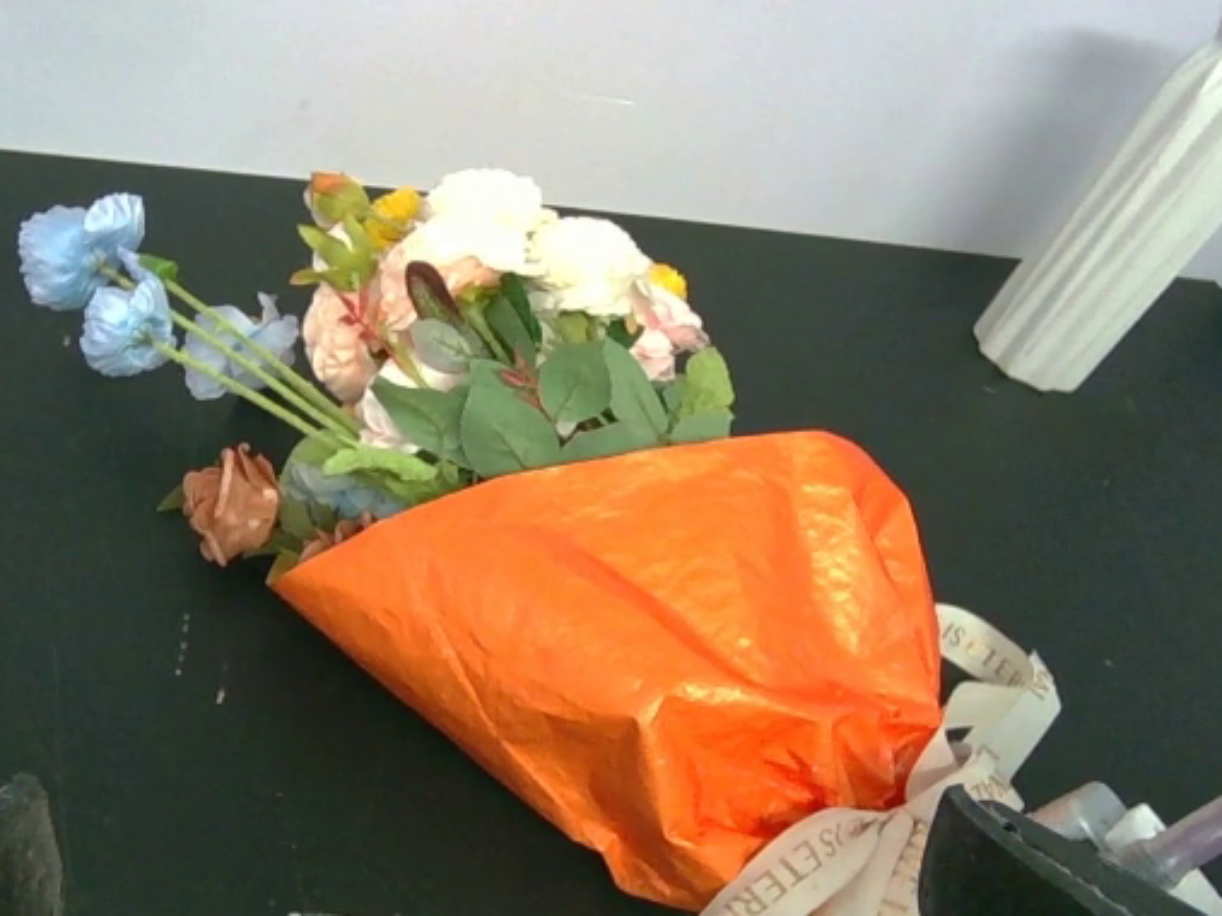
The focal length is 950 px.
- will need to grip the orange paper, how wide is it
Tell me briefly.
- Best guess: 5.9 in.
